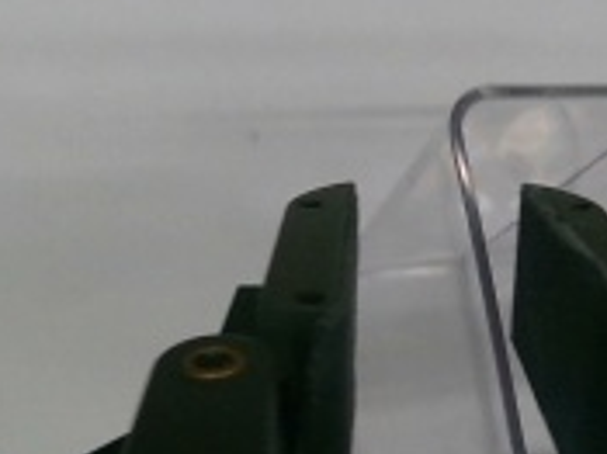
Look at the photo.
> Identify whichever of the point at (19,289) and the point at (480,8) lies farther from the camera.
The point at (480,8).
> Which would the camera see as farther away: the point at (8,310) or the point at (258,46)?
The point at (258,46).
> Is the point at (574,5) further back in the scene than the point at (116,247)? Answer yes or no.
Yes.
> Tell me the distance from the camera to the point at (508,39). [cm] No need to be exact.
24 cm.
